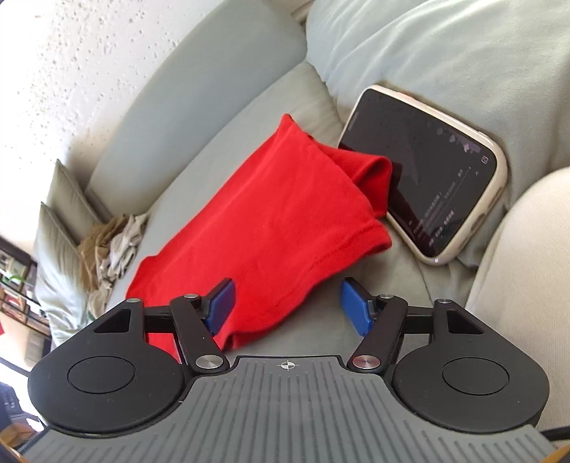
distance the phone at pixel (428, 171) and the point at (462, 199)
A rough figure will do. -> 3 cm
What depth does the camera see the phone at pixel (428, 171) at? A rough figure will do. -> 15 cm
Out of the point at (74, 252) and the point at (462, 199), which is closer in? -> the point at (462, 199)
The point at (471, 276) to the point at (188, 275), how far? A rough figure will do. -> 29 cm
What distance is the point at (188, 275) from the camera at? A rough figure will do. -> 30 cm
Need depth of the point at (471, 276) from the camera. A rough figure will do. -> 13 cm
